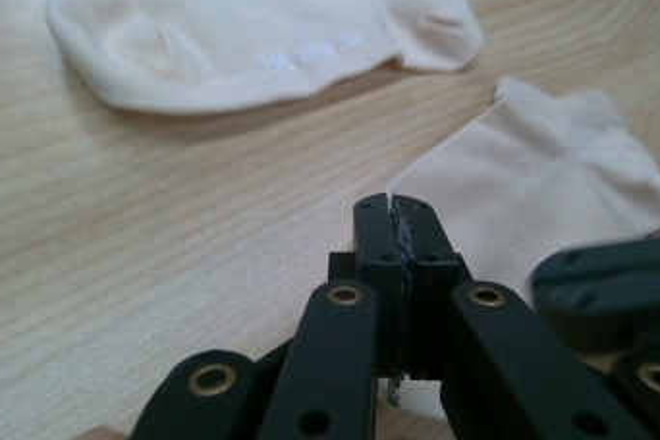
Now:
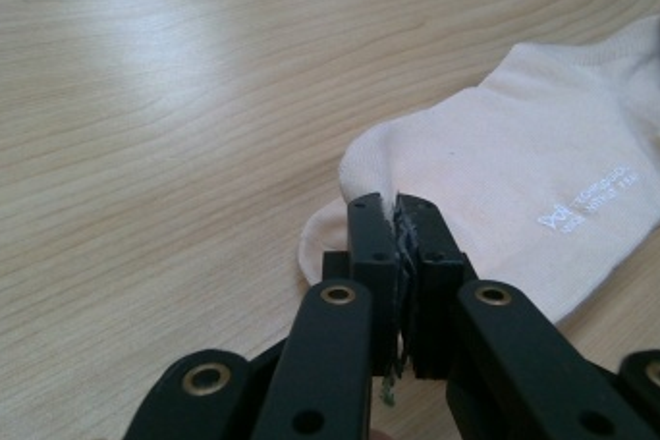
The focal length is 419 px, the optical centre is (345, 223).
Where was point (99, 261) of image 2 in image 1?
[31, 310]
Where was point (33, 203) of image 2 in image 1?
out of view
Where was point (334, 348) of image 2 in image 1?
on the gripper
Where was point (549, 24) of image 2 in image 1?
[540, 17]
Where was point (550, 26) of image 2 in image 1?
[542, 20]
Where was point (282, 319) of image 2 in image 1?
hidden
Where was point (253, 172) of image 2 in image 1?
[238, 180]
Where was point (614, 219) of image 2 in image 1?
hidden
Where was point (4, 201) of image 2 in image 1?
out of view
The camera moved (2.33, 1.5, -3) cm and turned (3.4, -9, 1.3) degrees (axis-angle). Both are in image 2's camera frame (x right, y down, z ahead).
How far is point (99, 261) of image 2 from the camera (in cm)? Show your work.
Same point in image 1: (31, 310)
Lens distortion: small
Without the rotation = (31, 310) rotated by (-3.4, 9, -1.3) degrees = (122, 333)
Shift in y = 333 - 261 = 72 px
Pixels from centre = 333 - 223 = 110 px
Depth = (focal length * move down - pixels from centre * move ahead) / shift = (419 * 1.5 - 110 * (-3)) / 72 = (628.5 - (-330)) / 72 = 958.5 / 72 = 13.3 cm
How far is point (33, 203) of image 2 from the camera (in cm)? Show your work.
Same point in image 1: out of view, so can't triangulate
Depth ≈ 14.3 cm
